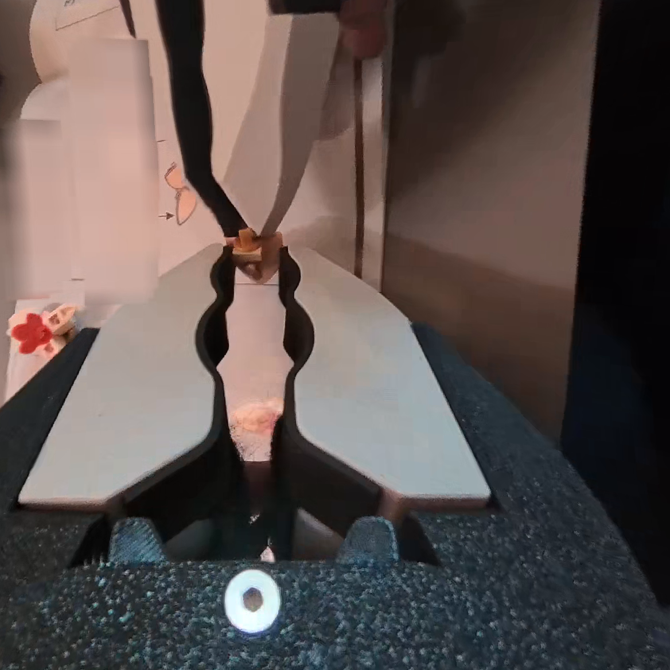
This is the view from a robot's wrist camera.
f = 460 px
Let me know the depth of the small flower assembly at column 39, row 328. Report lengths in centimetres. About 16.2cm
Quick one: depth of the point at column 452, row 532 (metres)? About 0.067m
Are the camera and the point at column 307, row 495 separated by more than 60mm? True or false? True
